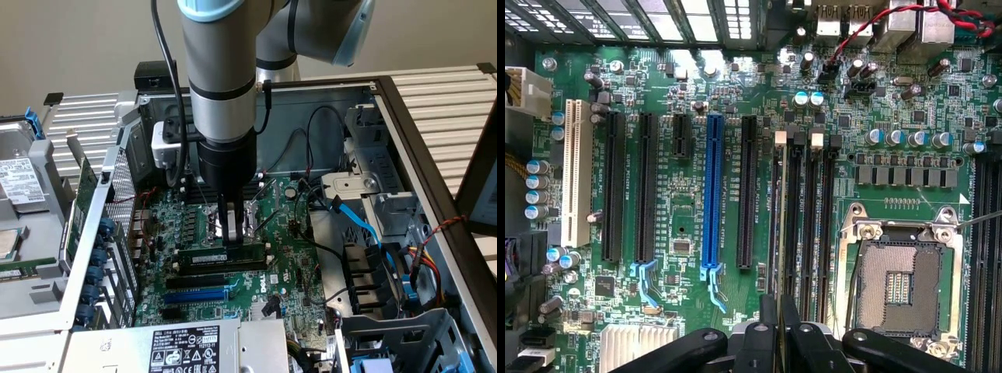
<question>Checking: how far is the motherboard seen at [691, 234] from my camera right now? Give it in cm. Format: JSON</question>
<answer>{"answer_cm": 19.0}</answer>
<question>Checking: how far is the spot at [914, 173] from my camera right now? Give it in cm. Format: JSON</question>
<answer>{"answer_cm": 18.2}</answer>
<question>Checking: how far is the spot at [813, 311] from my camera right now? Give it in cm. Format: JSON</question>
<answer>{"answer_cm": 18.7}</answer>
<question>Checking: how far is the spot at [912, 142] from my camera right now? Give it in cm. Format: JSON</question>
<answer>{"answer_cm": 18.3}</answer>
